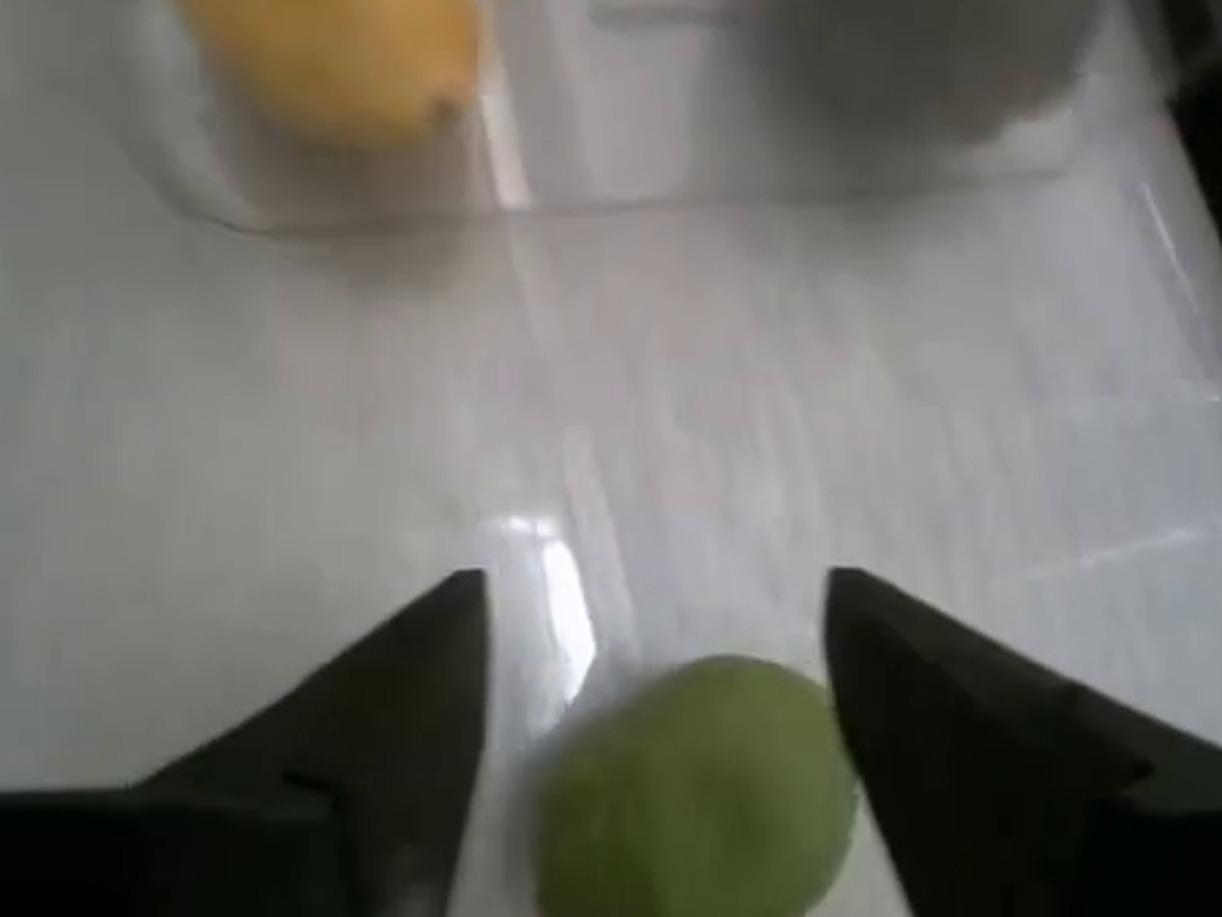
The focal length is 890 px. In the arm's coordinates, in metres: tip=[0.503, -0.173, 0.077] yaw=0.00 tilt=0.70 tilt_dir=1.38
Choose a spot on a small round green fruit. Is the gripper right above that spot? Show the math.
Small round green fruit: pixel (699, 795)
Going straight down, the gripper lands at: (574, 669)
Gap right in the picture: about 0.014 m
Gap up in the picture: about -0.022 m
Picture right, in the arm's axes = (cos(yaw), sin(yaw)) = (cos(0.00), sin(0.00)) = (1.000, 0.000)
Picture up, in the arm's axes = (-sin(yaw), cos(yaw)) = (0.000, 1.000)
Move = gap right * picture right + gap up * picture up = 0.014 * (1.000, 0.000) + (-0.022) * (0.000, 1.000) = (0.014, -0.022) m
New position = tip + move = (0.503, -0.173) + (0.014, -0.022) = (0.517, -0.195) m
Length of the move = sqrt(0.014^2 + (-0.022)^2) = 0.026 m
Lined up (within 0.02 m)? 0.026 >= 0.02, so no
